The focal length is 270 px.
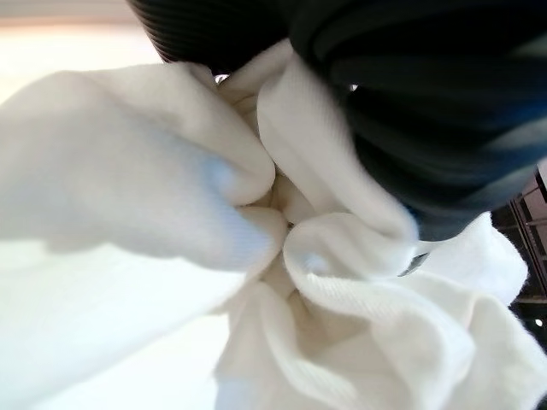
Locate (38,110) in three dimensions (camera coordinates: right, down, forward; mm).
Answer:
(-75, -34, 81)

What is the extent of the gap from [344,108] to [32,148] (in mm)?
92

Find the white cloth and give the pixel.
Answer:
[171, 223]

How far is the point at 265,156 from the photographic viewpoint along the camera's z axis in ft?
0.250

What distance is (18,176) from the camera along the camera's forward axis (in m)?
0.079

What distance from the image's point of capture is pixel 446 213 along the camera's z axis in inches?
2.43

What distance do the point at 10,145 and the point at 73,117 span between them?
2.1cm

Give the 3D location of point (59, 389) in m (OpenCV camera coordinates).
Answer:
(-0.066, 0.050, 0.078)

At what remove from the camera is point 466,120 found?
46 mm

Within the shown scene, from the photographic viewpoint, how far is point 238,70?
0.081m

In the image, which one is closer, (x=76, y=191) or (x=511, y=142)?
(x=511, y=142)

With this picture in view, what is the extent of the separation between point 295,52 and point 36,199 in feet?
0.280

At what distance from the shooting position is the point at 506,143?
0.151ft

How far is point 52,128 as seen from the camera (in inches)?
3.18

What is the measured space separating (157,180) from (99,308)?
0.134ft

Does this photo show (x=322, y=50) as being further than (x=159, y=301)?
No

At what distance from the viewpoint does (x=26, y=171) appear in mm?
79
